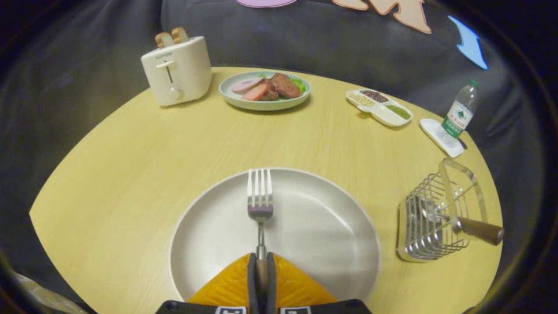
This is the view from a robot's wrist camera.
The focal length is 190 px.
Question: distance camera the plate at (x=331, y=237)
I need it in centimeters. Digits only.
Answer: 18.8

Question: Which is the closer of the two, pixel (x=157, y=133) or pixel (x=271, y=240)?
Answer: pixel (x=271, y=240)

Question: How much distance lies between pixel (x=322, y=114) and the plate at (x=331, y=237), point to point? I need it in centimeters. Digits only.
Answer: 29.9

